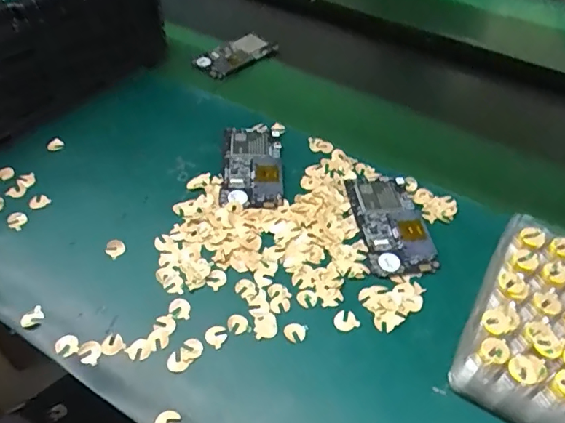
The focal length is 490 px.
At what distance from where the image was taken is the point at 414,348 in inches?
15.69

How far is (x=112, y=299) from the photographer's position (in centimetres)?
42.4

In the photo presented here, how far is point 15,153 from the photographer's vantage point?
0.481 m

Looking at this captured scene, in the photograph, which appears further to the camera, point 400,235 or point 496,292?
point 400,235

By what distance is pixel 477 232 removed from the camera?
46.6 centimetres

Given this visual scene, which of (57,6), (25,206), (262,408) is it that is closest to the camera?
(262,408)

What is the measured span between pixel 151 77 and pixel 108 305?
0.297 m

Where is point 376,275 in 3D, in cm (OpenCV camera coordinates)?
(8.4, 5.7, 43.5)

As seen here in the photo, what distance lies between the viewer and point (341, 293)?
1.398ft

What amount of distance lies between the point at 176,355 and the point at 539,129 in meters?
0.671

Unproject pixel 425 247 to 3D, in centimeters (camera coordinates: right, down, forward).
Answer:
(13.3, 3.3, 45.2)

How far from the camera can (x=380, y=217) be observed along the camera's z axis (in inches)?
18.54

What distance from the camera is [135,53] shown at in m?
0.571

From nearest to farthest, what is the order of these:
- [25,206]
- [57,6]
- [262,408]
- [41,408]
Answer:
[262,408]
[57,6]
[25,206]
[41,408]

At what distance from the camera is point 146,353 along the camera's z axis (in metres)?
0.386

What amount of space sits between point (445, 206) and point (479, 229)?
3.9cm

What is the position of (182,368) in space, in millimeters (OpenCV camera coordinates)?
(-78, 122, 379)

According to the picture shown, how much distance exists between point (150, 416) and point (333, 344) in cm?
15.0

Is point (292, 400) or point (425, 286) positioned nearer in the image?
point (292, 400)

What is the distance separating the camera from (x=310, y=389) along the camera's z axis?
37.6cm

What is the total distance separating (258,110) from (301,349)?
1.110 ft

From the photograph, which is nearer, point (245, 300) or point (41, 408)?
point (245, 300)
